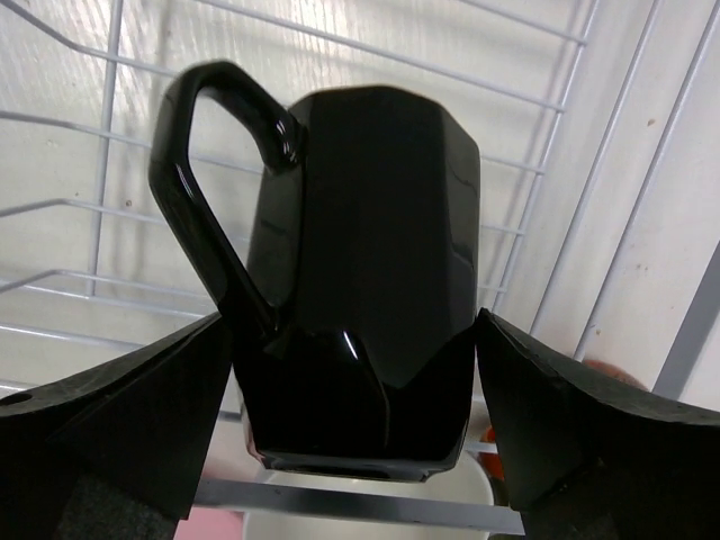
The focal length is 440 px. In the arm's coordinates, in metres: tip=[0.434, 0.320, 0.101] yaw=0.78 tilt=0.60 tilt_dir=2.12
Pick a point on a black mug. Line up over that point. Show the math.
Black mug: pixel (360, 293)
Going straight down, the gripper lands at: (353, 322)
Offset right in the image ~ -0.001 m
Offset up in the image ~ 0.021 m
Image right, in the arm's axes = (cos(yaw), sin(yaw)) = (cos(0.78), sin(0.78)) = (0.711, 0.703)
Image up, in the arm's axes = (-sin(yaw), cos(yaw)) = (-0.703, 0.711)
Move = offset right * image right + offset up * image up = -0.001 * (0.711, 0.703) + 0.021 * (-0.703, 0.711) = (-0.015, 0.014) m
Target = tip + move = (0.434, 0.320) + (-0.015, 0.014) = (0.419, 0.334) m
Length of the move = sqrt((-0.015)**2 + 0.014**2) = 0.021 m
Lined up to begin with (within 0.02 m)? 0.021 >= 0.02, so no
